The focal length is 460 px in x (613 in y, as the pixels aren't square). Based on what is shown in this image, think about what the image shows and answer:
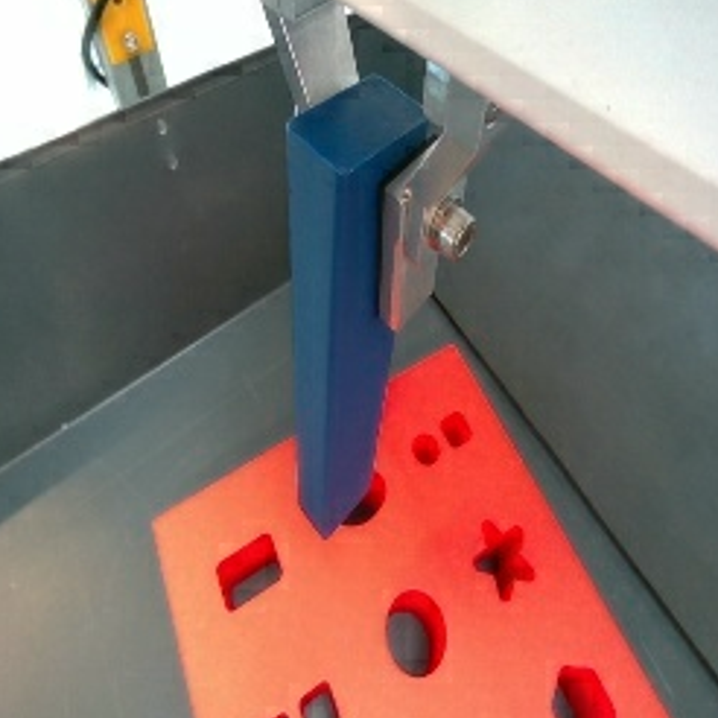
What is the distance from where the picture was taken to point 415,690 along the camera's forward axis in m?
0.250

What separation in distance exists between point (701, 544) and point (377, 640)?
227 mm

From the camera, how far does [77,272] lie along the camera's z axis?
31.4cm

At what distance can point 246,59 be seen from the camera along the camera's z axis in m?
0.326

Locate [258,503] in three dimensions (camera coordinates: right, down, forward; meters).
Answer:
(-0.064, 0.069, 0.289)

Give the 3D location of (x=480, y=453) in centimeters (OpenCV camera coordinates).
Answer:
(8.2, 4.9, 31.2)

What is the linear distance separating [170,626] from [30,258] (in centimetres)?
20.5

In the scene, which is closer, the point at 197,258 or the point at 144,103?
the point at 144,103

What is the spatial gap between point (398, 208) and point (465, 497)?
0.215 meters

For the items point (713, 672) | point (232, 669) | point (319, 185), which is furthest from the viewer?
point (713, 672)

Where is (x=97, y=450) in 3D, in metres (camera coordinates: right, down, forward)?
(-0.202, 0.054, 0.347)

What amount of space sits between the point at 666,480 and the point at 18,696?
440 millimetres

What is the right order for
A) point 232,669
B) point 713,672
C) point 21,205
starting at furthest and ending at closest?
1. point 713,672
2. point 21,205
3. point 232,669

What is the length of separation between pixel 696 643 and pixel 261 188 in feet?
1.319

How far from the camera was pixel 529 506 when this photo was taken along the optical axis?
0.299m

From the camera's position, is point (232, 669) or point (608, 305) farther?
point (608, 305)

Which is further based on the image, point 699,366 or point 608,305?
point 608,305

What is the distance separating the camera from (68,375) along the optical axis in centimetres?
33.9

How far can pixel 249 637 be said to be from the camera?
25.6cm

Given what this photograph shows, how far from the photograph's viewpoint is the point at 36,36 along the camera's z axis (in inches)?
12.72

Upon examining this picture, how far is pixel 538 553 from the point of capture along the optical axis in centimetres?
28.6

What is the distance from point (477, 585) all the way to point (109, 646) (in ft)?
0.782

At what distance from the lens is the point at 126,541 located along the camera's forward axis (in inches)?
12.63
